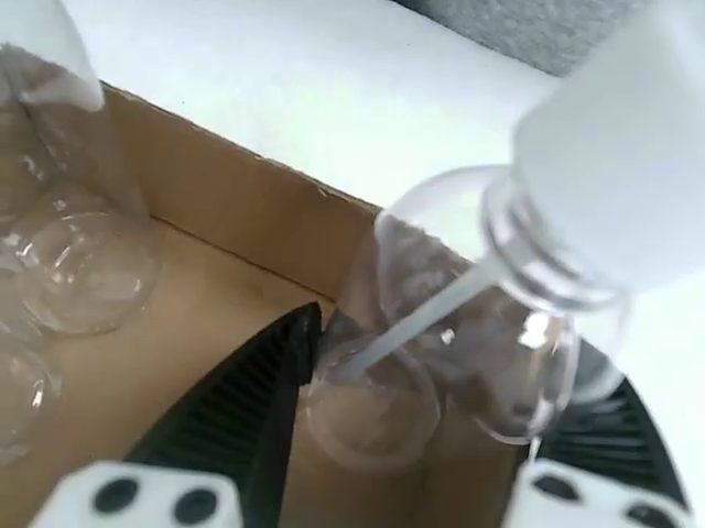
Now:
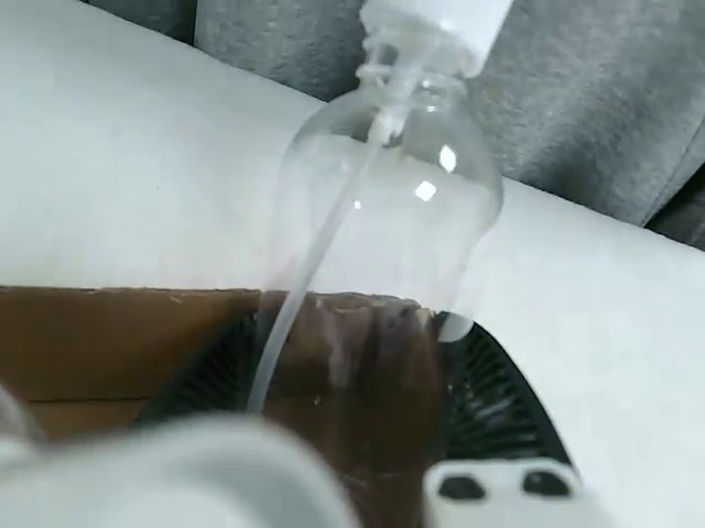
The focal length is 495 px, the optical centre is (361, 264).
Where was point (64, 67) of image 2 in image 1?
out of view
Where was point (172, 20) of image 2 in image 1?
out of view
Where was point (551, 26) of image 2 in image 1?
out of view
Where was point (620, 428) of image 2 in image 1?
[668, 340]
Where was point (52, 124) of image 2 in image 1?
out of view
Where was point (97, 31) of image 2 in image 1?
out of view
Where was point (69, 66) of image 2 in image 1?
out of view
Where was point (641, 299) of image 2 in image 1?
out of view
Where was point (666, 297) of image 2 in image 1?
out of view
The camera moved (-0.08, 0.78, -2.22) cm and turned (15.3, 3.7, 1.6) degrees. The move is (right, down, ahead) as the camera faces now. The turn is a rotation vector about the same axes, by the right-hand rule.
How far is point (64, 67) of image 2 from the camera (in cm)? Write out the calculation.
Same point in image 1: out of view, so can't triangulate
Depth ≈ 26.8 cm
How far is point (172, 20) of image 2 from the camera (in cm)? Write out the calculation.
Same point in image 1: out of view, so can't triangulate
Depth ≈ 29.6 cm
